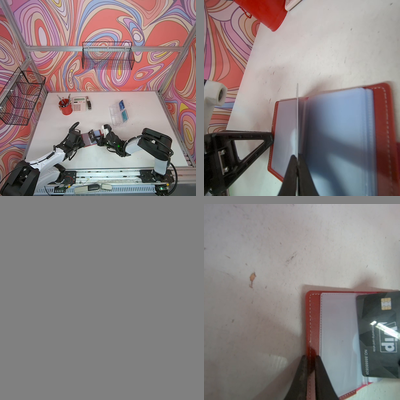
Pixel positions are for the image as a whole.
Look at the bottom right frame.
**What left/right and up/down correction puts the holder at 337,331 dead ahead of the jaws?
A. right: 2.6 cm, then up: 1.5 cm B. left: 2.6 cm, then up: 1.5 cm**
A

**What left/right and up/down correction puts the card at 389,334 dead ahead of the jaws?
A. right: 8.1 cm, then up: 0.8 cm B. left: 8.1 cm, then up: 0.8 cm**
A

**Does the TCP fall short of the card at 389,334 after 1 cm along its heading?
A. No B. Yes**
B

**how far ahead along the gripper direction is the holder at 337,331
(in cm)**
2.0 cm

